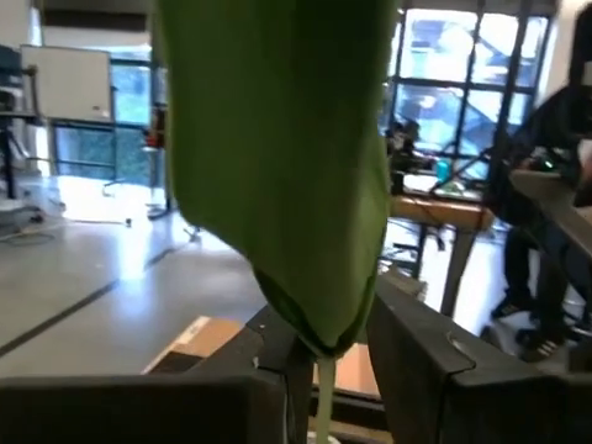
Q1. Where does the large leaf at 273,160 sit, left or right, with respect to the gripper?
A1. The answer is left.

